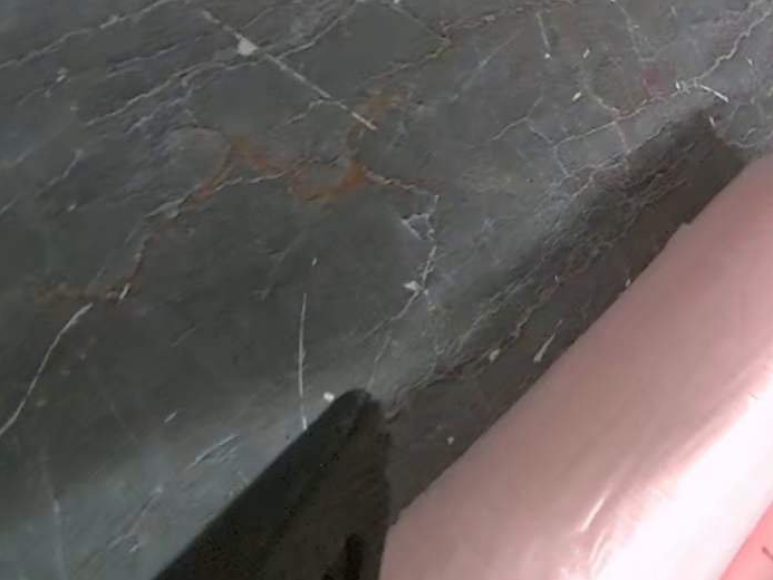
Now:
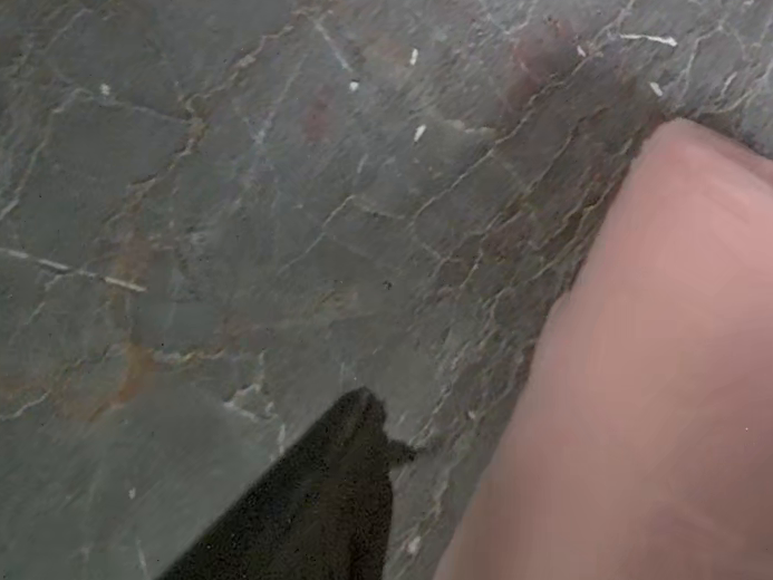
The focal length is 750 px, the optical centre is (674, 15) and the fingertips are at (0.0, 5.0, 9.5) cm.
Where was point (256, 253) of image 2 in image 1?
[456, 131]
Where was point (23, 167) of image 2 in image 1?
[325, 26]
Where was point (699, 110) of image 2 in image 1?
[731, 141]
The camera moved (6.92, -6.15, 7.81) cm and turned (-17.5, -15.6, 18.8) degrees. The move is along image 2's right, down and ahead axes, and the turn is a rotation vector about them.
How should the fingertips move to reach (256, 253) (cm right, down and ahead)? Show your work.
In image 1: (456, 131)
Lens distortion: small
Without the rotation = (456, 131) rotated by (17.5, 15.6, -18.8) degrees = (675, -69)
Disparity in x = 675 − 256 = 419 px
Pixels from centre = 675 − 674 = 1 px
Depth = (focal length × move right − pixels from centre × move ahead) ÷ disparity = (750 × 6.92 − 1 × 7.81) ÷ 419 = (5190 − 7.81) ÷ 419 = 5182.19 ÷ 419 = 12.4 cm
Right of the camera ≈ -6.9 cm
Down from the camera ≈ 3.7 cm
Offset = (right, down, depth) − fingertips = (-6.9, 3.7, 12.4) − (0.0, 5.0, 9.5) = (-6.9, -1.3, 2.9) cm
Between the fingers? no
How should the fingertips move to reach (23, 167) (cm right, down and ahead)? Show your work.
In image 1: (325, 26)
Lens distortion: small
Without the rotation = (325, 26) rotated by (17.5, 15.6, -18.8) degrees = (528, -122)
Disparity in x = 528 − 23 = 505 px
Pixels from centre = 528 − 674 = -146 px
Depth = (focal length × move right − pixels from centre × move ahead) ÷ disparity = (750 × 6.92 − (-146) × 7.81) ÷ 505 = (5190 − (-1140.26)) ÷ 505 = 6330.26 ÷ 505 = 12.5 cm
Right of the camera = (x − centre x) × depth ÷ focal length = (23 − 674) × 12.5 ÷ 750 = -10.8 cm
Down from the camera = (y − centre y) × depth ÷ focal length = (167 − 15) × 12.5 ÷ 750 = 2.5 cm
Offset = (right, down, depth) − fingertips = (-10.8, 2.5, 12.5) − (0.0, 5.0, 9.5) = (-10.8, -2.5, 3.0) cm
Between the fingers? no
